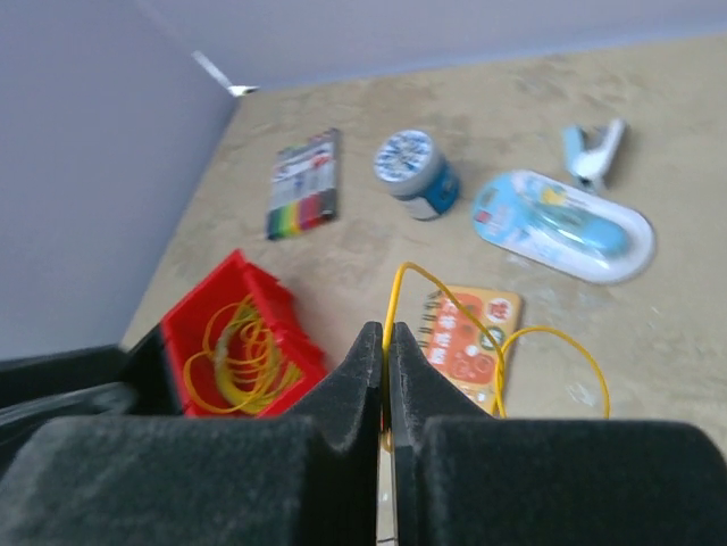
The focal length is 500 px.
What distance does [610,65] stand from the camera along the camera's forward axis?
0.469m

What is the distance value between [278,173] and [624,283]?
0.444 meters

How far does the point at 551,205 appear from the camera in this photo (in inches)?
16.54

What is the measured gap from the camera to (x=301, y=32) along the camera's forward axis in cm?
65.3

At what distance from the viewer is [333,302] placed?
0.532 metres

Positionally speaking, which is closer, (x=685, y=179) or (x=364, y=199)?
(x=685, y=179)

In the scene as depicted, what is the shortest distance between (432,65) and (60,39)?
1.585 feet

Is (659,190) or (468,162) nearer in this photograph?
(659,190)

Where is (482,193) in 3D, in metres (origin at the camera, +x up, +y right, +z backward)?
(0.078, 0.118, -0.483)

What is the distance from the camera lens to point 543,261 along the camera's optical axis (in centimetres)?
41.9

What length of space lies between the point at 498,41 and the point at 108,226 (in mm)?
587

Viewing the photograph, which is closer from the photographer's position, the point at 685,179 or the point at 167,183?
the point at 685,179

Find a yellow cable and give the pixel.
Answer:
(465, 307)

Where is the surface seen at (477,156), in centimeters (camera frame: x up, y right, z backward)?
(12.1, 11.9, -51.0)

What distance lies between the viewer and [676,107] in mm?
414

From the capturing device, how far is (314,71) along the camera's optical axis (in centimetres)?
72.3

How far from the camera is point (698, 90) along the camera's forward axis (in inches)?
16.11

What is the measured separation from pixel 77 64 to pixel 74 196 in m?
0.175
